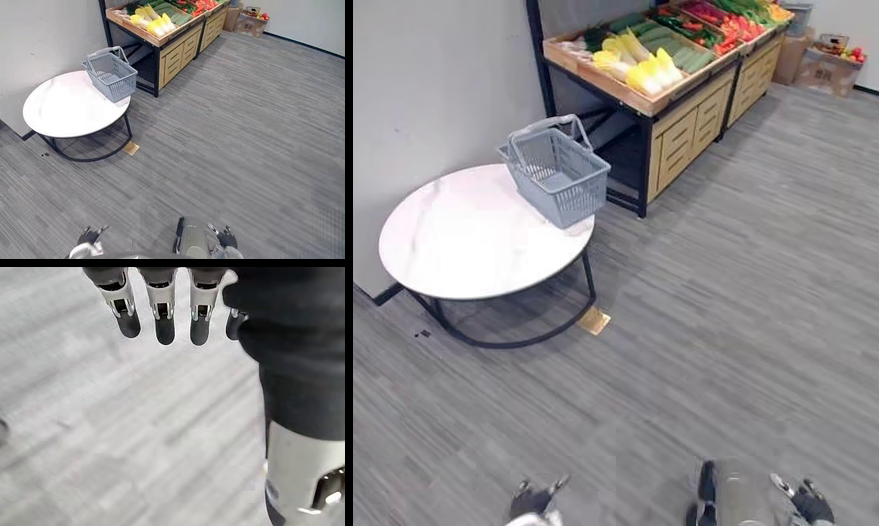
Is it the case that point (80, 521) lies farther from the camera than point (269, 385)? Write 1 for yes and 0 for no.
1
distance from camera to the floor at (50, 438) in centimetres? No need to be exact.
52
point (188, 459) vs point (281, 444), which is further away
point (188, 459)
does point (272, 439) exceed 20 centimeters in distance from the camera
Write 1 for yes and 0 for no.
0
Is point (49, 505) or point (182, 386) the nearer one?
point (49, 505)
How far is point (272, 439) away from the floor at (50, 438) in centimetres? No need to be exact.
54
